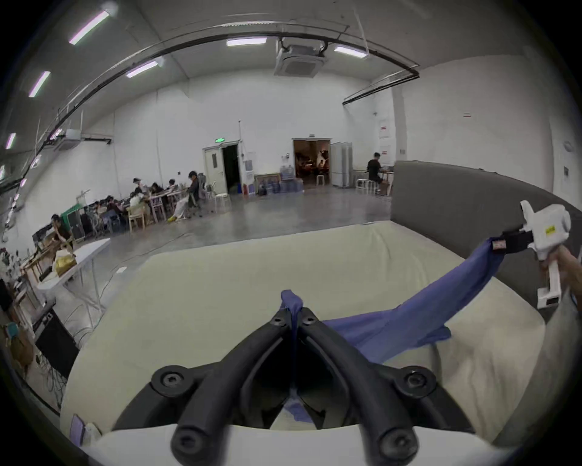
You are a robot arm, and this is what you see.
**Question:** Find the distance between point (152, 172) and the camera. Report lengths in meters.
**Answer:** approximately 5.20 meters

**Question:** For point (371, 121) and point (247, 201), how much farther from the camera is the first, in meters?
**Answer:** approximately 1.02 meters

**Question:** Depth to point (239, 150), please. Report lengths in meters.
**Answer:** approximately 5.85 meters

